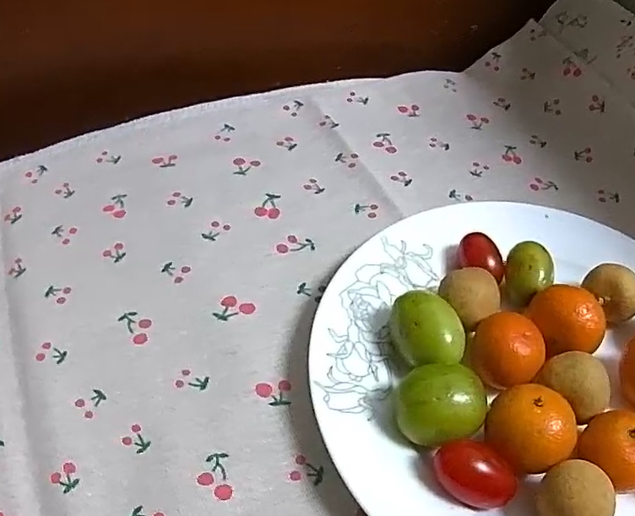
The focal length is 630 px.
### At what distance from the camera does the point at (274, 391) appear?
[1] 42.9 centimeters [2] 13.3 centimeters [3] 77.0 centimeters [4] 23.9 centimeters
4

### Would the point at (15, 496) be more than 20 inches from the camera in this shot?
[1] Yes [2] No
2

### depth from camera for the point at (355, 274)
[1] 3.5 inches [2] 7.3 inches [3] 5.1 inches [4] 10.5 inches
4

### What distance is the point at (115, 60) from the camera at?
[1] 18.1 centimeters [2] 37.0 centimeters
2

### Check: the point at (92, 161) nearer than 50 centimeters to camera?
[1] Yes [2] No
1

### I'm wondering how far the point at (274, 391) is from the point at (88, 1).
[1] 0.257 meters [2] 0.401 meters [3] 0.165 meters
1

